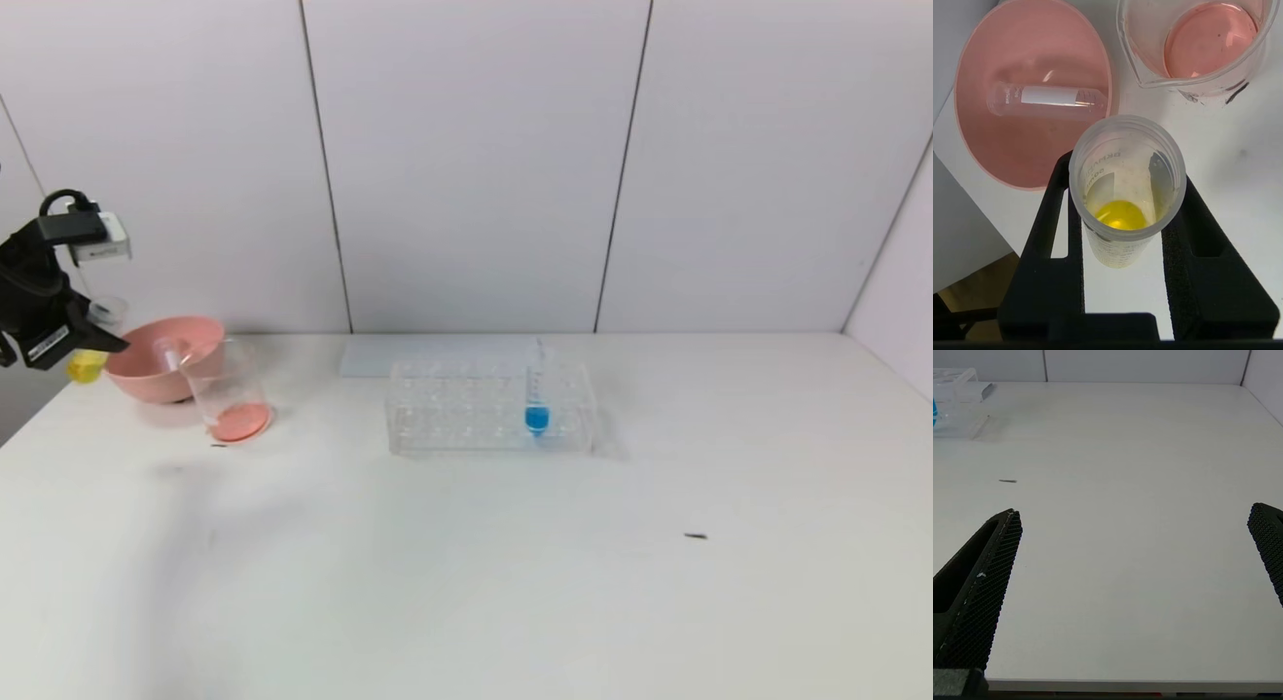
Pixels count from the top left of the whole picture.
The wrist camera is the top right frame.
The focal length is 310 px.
In this picture, how far from the camera is the point at (951,157)? The depth is 15.1 inches.
Need to know the nearer one: the point at (1158,306) or the point at (1008,213). The point at (1158,306) is nearer the lens.
Report the depth value at the point at (1085,93). Approximately 10.2 inches.
How far away does the point at (1252,170) sit from the point where this was shot? The depth is 10.1 inches.
